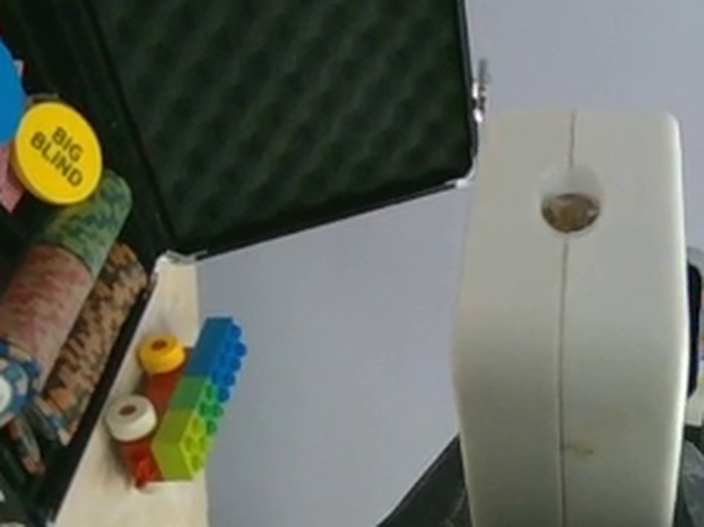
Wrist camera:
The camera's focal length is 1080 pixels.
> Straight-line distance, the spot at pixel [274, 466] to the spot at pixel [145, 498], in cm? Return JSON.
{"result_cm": 17.9}
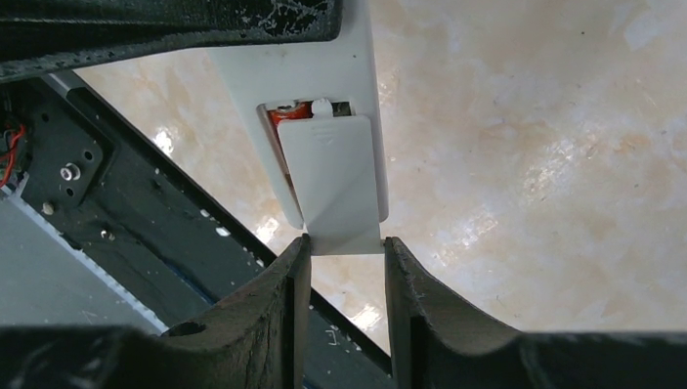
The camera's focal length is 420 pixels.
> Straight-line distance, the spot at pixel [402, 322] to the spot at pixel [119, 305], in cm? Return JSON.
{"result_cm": 34.6}
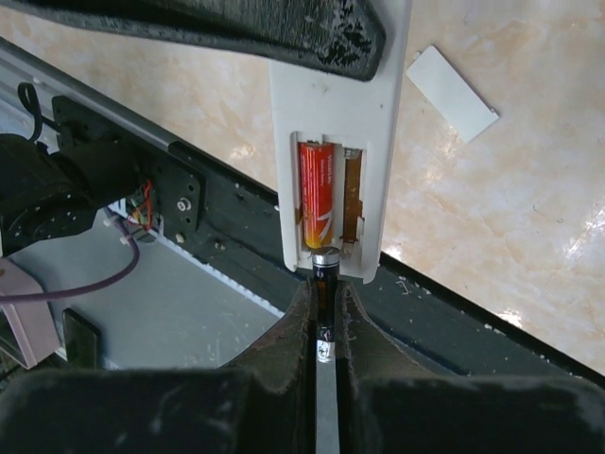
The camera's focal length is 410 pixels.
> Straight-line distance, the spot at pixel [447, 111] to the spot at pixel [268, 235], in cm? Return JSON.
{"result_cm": 20.1}
